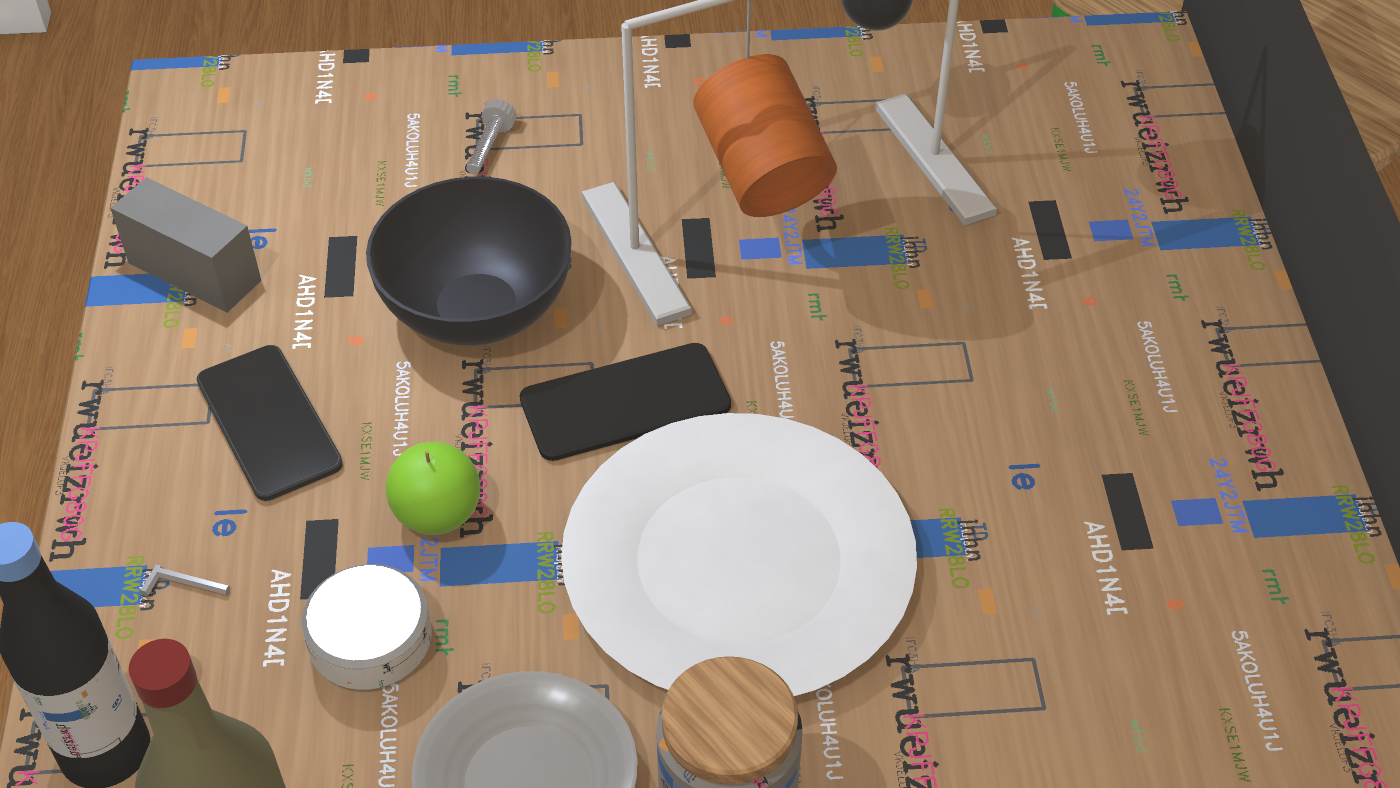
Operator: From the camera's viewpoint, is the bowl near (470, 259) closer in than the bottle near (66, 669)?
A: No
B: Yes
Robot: A
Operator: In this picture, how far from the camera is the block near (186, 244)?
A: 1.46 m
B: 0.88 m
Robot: A
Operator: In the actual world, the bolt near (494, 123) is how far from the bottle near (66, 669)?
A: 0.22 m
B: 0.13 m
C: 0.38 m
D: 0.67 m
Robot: D
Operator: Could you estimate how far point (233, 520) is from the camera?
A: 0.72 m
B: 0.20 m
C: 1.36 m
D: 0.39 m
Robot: C
